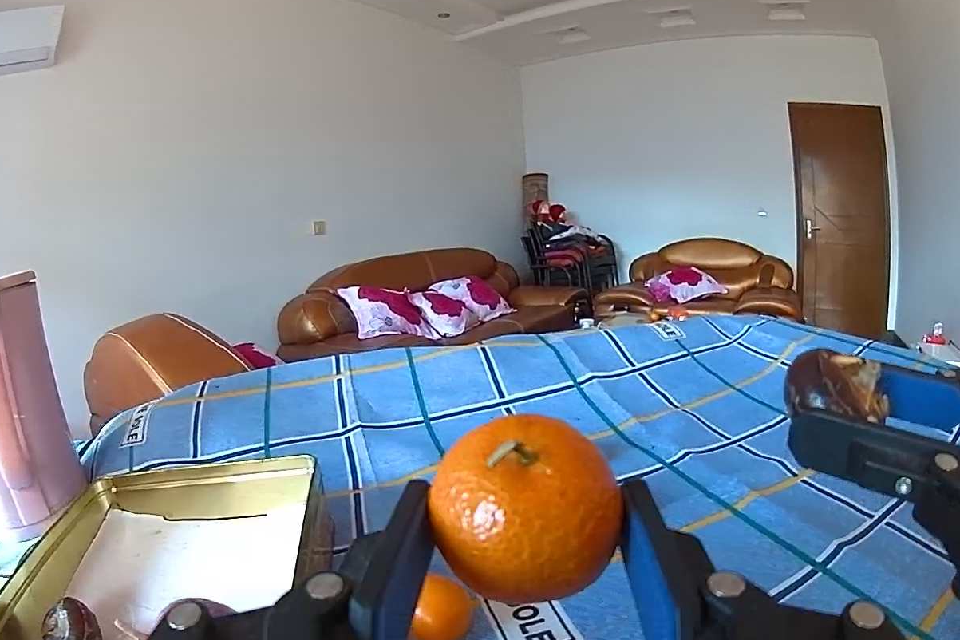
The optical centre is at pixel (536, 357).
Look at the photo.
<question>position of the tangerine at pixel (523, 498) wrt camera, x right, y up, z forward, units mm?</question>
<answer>(0, -26, 95)</answer>
